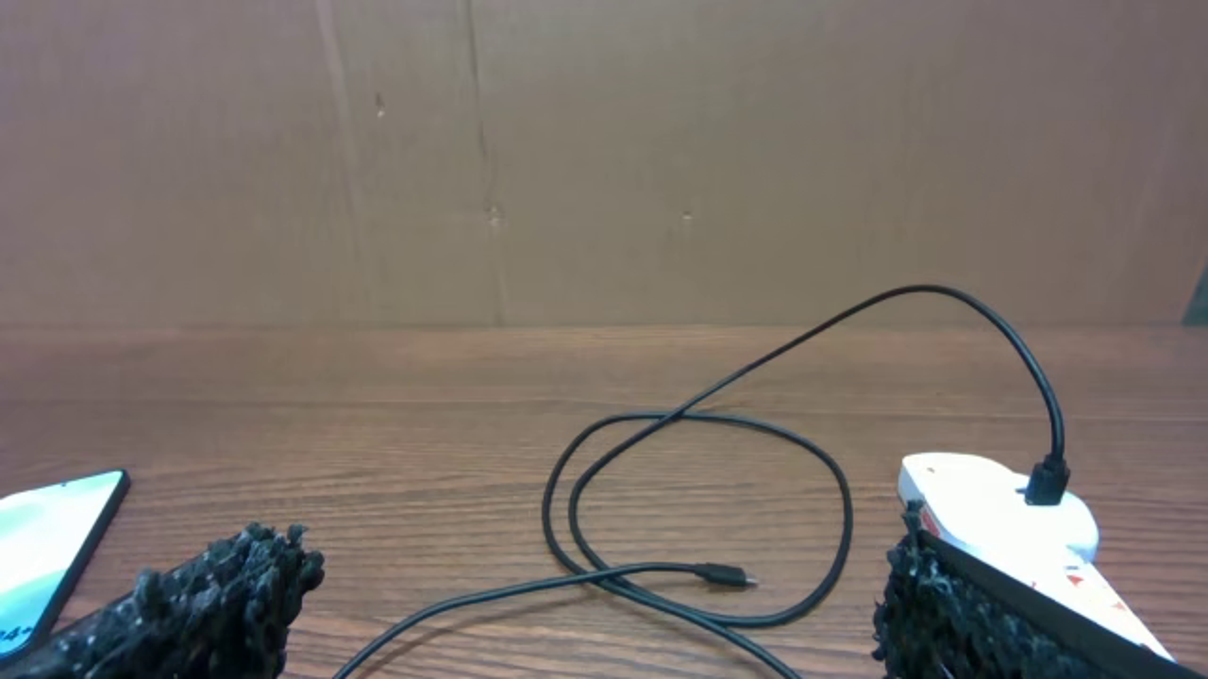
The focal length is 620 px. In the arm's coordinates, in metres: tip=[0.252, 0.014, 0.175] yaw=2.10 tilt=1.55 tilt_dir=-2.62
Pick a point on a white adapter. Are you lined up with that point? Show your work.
White adapter: pixel (1033, 540)
Where the gripper would land, going straight down: below the picture
Offset right in the picture: about 0.189 m
Offset up in the picture: about 0.136 m
Picture right, in the arm's axes = (cos(yaw), sin(yaw)) = (cos(2.10), sin(2.10)) = (-0.505, 0.863)
Picture up, in the arm's axes = (-sin(yaw), cos(yaw)) = (-0.863, -0.505)
Move = offset right * picture right + offset up * picture up = 0.189 * (-0.505, 0.863) + 0.136 * (-0.863, -0.505) = (-0.213, 0.094) m
Target = tip + move = (0.252, 0.014) + (-0.213, 0.094) = (0.039, 0.108) m
Distance to move = sqrt((-0.213)^2 + 0.094^2) = 0.233 m
Lined up (within 0.02 m)? 0.233 >= 0.02, so no
